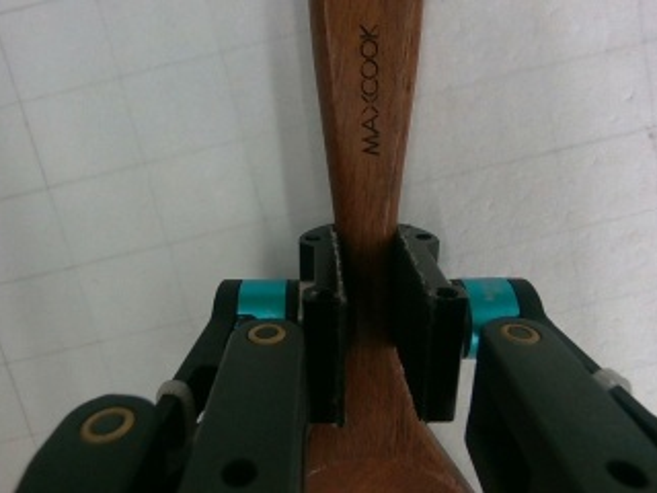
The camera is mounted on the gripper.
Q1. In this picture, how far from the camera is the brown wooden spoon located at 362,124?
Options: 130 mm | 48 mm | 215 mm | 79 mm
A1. 79 mm

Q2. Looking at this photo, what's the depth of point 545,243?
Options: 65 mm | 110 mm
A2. 110 mm

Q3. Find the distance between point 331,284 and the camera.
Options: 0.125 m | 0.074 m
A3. 0.074 m

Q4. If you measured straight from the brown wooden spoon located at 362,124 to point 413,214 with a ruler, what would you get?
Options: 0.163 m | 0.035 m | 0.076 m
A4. 0.035 m

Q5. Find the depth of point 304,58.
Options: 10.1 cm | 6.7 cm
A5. 10.1 cm

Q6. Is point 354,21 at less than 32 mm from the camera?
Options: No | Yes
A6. No

